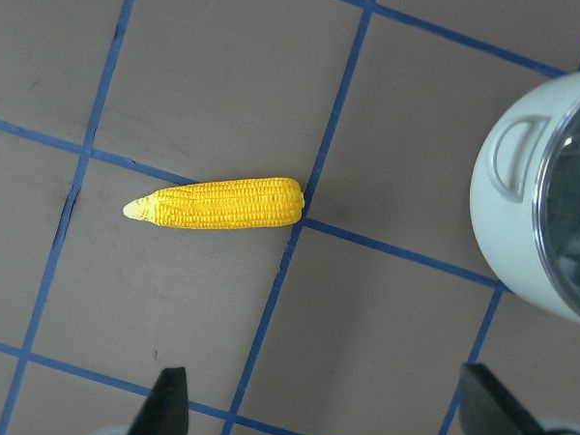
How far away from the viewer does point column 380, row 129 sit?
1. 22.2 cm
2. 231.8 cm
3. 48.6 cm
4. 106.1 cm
3
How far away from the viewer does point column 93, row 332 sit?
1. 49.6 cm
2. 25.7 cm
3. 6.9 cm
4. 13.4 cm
1
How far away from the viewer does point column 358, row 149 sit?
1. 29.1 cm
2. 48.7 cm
2
